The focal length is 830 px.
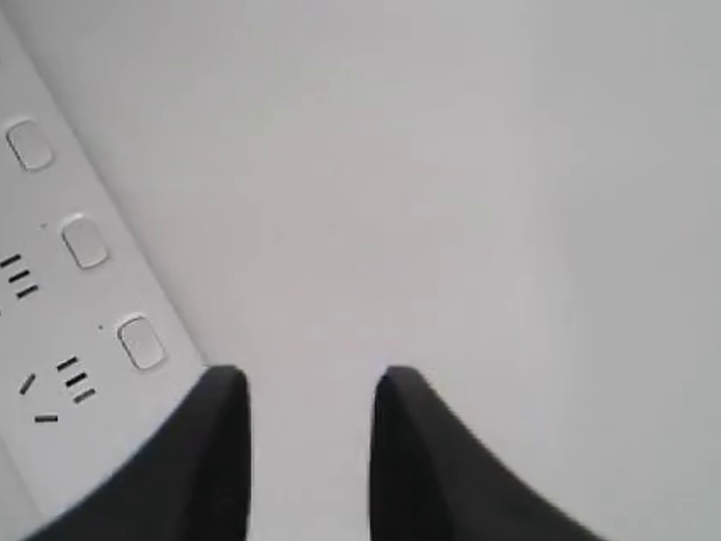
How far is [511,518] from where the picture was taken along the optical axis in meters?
0.09

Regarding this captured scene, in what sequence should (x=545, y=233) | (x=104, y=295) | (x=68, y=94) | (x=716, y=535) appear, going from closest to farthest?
1. (x=716, y=535)
2. (x=104, y=295)
3. (x=68, y=94)
4. (x=545, y=233)

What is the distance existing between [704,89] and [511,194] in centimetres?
11.0

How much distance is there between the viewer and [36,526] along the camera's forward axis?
3.35 inches

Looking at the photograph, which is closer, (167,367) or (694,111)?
(167,367)

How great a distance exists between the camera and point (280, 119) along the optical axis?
348 millimetres

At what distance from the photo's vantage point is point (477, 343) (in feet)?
1.15

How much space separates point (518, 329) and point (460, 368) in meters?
0.03

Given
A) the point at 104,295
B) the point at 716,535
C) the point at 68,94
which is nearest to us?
the point at 716,535

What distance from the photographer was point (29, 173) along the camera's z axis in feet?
0.98

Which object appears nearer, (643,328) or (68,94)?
(68,94)

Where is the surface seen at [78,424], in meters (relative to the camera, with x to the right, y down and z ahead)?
(-0.033, 0.018, 0.097)

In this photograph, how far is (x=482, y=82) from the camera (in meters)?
0.37

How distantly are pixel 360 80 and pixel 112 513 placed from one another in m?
0.29

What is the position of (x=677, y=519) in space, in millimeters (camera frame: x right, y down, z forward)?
(29, 23, 80)

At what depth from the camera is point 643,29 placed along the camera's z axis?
1.298 ft

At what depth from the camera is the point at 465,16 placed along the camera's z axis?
1.237ft

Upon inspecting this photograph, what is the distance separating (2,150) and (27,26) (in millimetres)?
66

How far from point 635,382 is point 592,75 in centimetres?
13.7

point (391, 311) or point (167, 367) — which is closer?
point (167, 367)

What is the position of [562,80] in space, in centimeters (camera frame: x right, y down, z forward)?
(9.0, -8.6, 38.1)

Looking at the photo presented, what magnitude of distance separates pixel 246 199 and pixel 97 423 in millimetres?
240

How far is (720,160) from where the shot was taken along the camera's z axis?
1.279ft
